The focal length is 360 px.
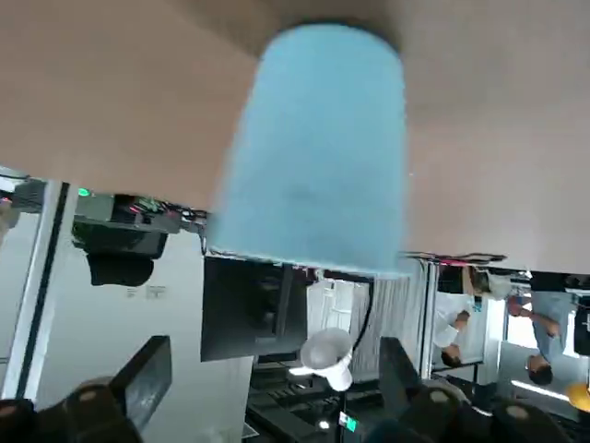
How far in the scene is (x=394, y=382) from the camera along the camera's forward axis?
4.56 inches

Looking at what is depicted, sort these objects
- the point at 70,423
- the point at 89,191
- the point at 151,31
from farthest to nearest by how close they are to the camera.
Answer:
the point at 89,191
the point at 151,31
the point at 70,423

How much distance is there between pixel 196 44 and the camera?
148 mm

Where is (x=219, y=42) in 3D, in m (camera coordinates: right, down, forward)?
(-0.031, -0.075, 0.145)

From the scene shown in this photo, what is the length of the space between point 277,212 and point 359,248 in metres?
0.027

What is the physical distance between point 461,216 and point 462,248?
37.9cm

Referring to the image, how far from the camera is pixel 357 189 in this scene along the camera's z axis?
110 mm

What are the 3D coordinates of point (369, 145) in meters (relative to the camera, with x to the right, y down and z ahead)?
(0.023, -0.026, 0.115)

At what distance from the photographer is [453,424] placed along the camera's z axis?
0.086 metres

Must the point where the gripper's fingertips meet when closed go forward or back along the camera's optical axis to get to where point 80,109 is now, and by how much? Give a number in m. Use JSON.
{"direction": "forward", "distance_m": 0.085}

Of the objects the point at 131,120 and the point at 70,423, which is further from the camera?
the point at 131,120

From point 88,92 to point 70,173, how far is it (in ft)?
1.087

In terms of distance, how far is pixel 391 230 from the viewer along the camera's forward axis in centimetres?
11.3

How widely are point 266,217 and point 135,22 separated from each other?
3.90 inches

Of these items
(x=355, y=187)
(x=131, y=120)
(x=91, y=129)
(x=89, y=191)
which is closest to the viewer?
(x=355, y=187)

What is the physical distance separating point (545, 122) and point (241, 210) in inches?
6.31

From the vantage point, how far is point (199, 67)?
0.547 feet

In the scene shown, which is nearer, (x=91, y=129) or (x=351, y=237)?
(x=351, y=237)

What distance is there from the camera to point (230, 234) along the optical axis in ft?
0.366

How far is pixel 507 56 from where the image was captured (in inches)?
5.12

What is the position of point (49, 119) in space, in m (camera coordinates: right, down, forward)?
(-0.188, -0.081, 0.269)

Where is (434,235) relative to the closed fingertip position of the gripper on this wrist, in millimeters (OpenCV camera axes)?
(253, -34, 477)

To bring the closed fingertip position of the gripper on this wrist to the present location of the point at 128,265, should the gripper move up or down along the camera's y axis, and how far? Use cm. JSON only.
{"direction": "down", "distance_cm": 19.2}

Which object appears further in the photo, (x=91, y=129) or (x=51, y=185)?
(x=51, y=185)

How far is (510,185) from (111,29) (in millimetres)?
286

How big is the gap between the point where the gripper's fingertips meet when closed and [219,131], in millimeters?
155

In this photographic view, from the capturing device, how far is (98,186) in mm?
577
